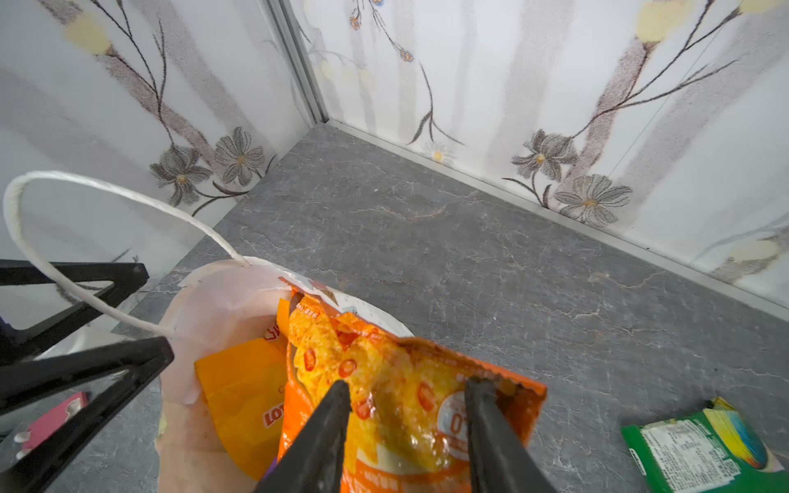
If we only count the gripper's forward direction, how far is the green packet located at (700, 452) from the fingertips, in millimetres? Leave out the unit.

106

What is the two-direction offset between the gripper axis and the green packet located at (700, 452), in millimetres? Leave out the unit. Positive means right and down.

[322, 246]

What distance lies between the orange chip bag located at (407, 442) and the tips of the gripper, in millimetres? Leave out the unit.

15

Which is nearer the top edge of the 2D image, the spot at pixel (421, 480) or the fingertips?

the fingertips

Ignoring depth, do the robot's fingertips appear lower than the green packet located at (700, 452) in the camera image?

no

